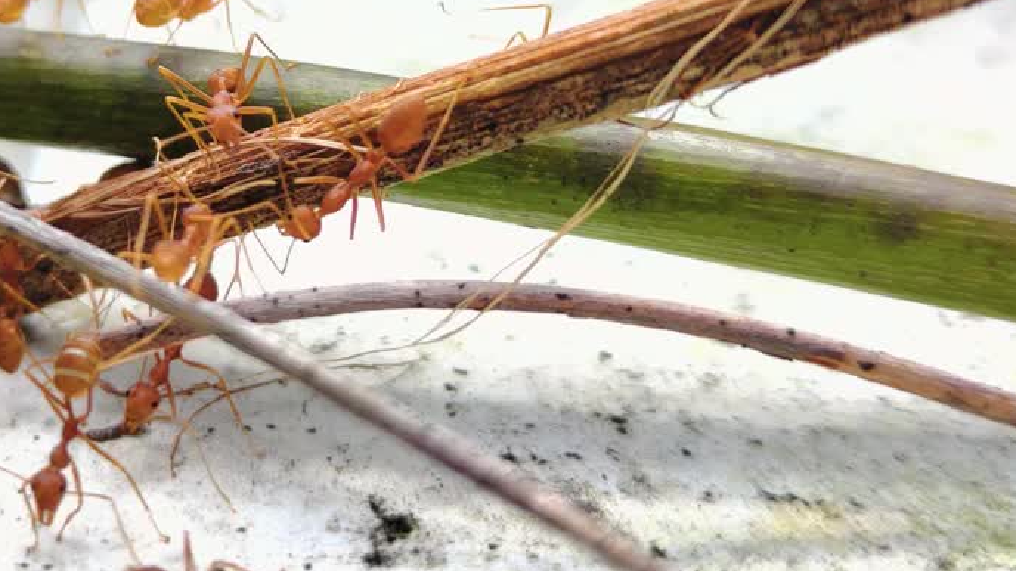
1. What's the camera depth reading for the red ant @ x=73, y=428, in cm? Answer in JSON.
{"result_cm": 11.5}
